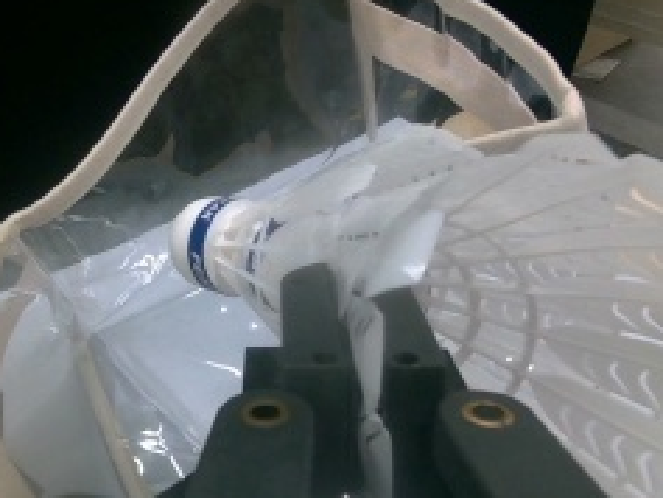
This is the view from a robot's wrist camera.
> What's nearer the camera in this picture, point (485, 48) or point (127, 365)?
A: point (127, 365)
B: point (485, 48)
B
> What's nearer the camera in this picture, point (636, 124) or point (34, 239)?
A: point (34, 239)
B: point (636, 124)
A
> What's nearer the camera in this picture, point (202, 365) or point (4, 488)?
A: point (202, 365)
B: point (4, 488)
B
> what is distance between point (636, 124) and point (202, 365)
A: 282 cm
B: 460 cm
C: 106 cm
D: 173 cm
D
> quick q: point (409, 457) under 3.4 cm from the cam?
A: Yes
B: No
B
